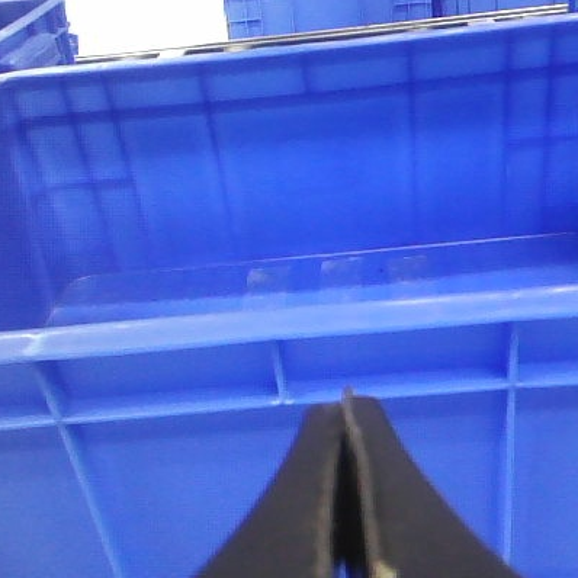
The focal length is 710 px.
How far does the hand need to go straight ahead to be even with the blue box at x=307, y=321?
0.082 m.
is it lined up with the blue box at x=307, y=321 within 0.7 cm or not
No.
